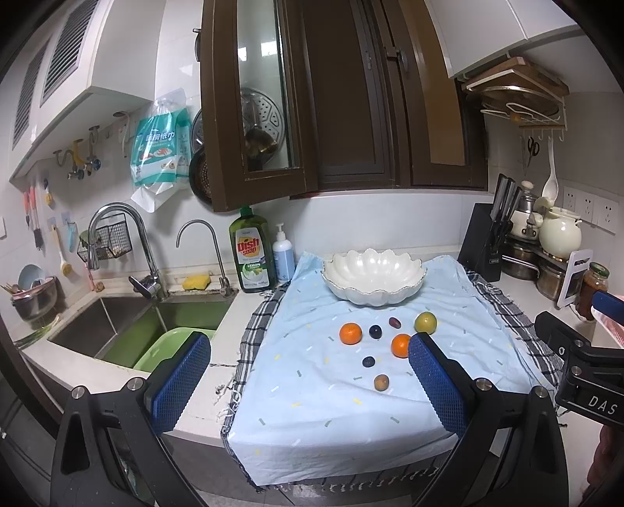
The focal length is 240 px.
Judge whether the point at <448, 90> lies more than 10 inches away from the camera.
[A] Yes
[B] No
A

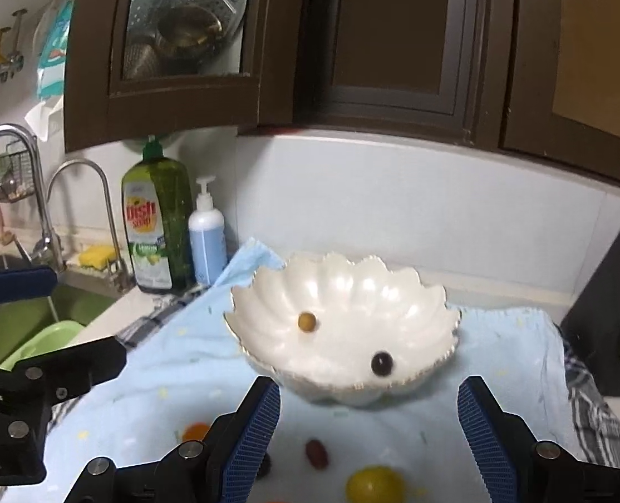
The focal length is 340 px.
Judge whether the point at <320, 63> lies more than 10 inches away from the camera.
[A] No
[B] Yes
B

